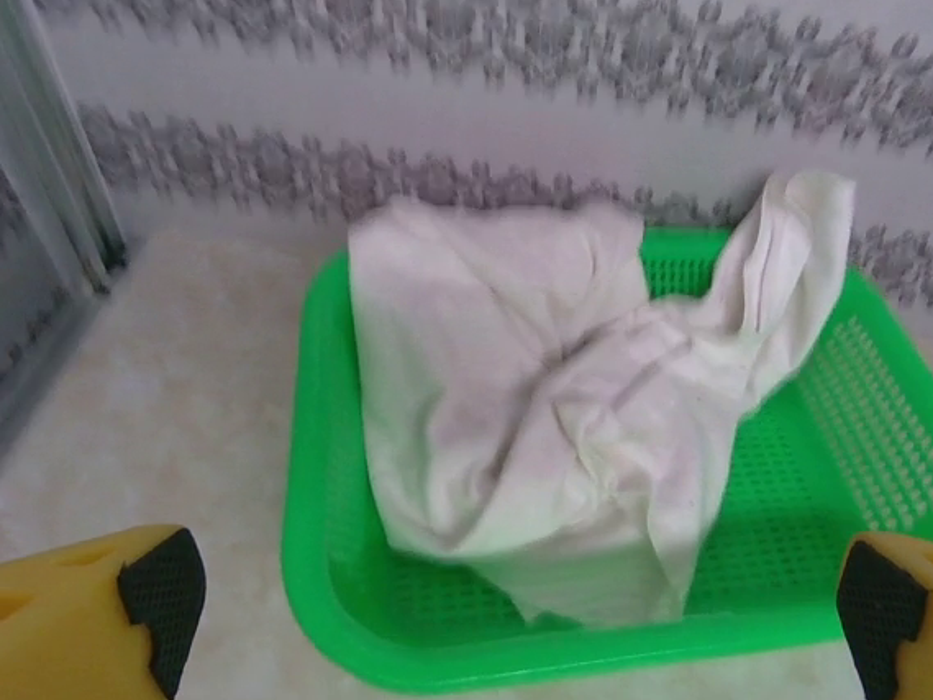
Right now, the white t-shirt at pixel <541, 422> is 0.28 m from the gripper tips.
